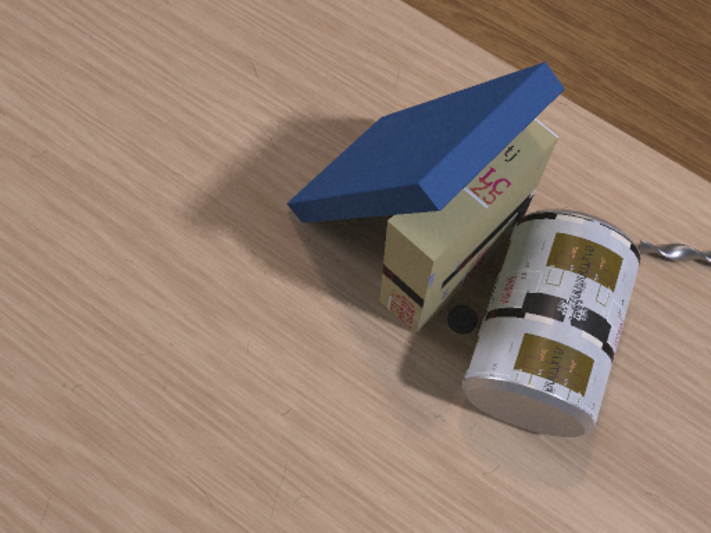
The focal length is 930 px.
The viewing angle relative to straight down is 21°.
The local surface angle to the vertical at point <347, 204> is 0°.
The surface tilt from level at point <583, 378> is 34°.
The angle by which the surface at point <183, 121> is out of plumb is 90°.
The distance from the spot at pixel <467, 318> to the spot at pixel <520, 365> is 0.09 m.
